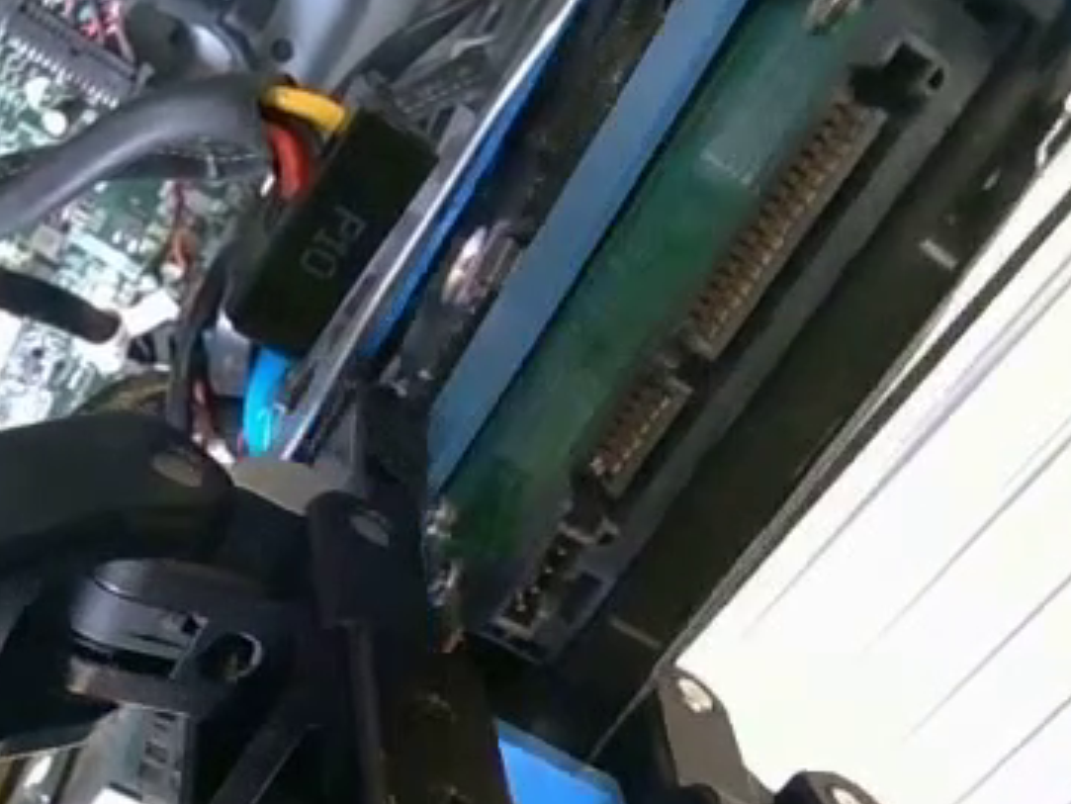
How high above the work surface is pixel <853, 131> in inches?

9.1

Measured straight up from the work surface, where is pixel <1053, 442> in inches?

0.0

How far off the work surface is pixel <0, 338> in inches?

0.8

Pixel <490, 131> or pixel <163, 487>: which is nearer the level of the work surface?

pixel <490, 131>

